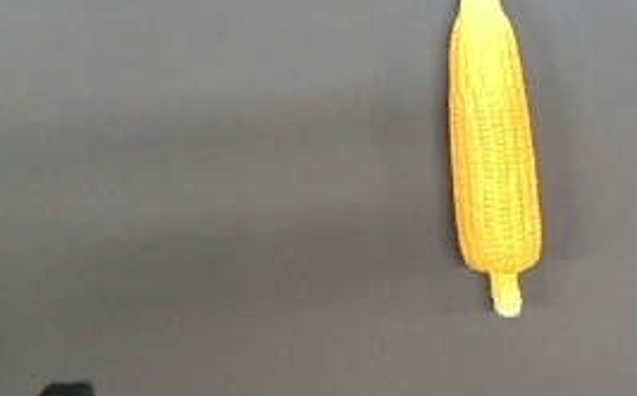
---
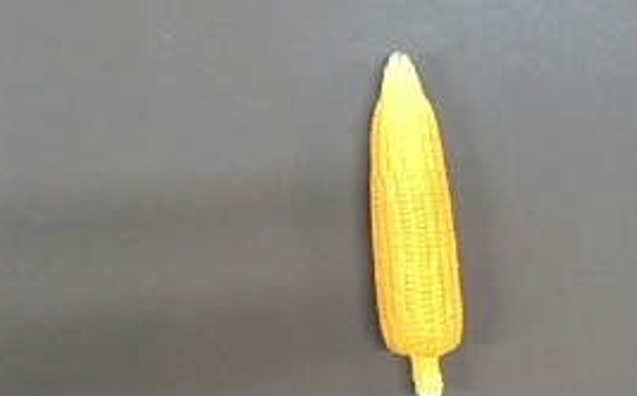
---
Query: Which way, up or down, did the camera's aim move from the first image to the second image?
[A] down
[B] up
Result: [B] up
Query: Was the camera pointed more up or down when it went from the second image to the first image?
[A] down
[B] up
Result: [A] down
